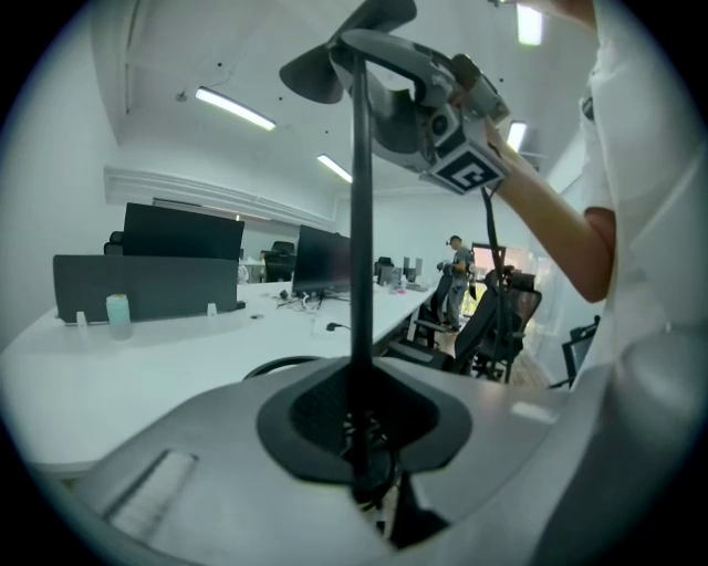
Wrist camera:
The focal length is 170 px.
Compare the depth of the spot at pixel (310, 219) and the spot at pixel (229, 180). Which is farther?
The spot at pixel (310, 219).
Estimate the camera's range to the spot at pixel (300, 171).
3.88 metres.
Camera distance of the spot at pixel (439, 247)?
3.70 metres.
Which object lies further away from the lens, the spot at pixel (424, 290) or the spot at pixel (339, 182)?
The spot at pixel (339, 182).
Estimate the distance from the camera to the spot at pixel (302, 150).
3.21 metres.
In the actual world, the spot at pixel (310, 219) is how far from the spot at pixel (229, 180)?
2.26 metres.
